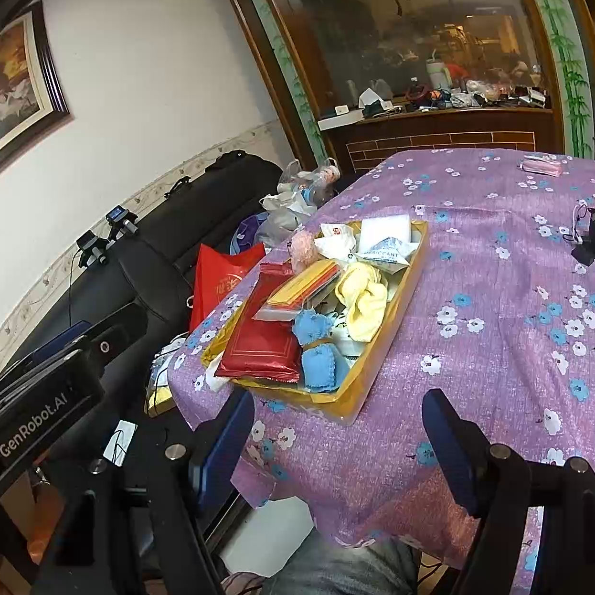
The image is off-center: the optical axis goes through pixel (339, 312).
The camera defines the axes x right, y down, z forward. What's the position of the red pouch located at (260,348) relative to it in cm?
=> -7.1, 3.0, 26.4
